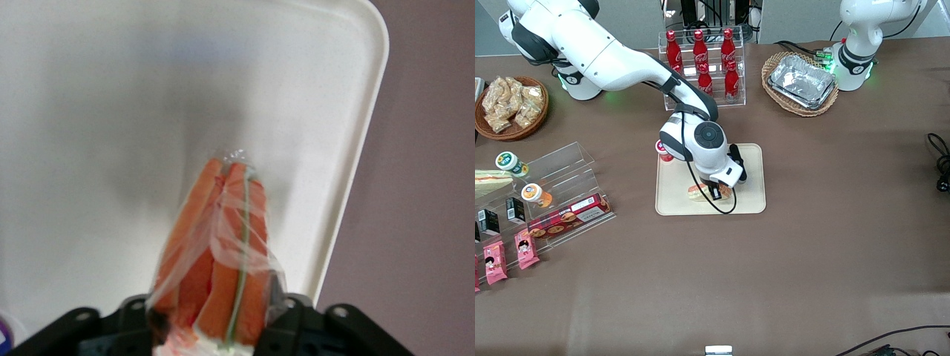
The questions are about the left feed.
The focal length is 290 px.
1. In the wrist-mounted camera's picture, how far above or below the tool's aim does the sandwich located at (223, 253) appear? Measure in mm.
27 mm up in the wrist view.
2. how far in front of the tool tip is the tray located at (112, 111), along the approach
Measure in mm.
That'd be 46 mm.
3. Which direction and how far sideways to align the fingertips with the tray located at (112, 111)? Measure in mm.
From here, 76 mm left.
4. by how far is the tray located at (112, 111) above or below the gripper axis in the wrist cam image
Measure in mm.
That's 93 mm up, gripper frame.
5. lateral delta fingertips to the sandwich located at (223, 253)
Measure in mm.
It comes to 3 mm right.
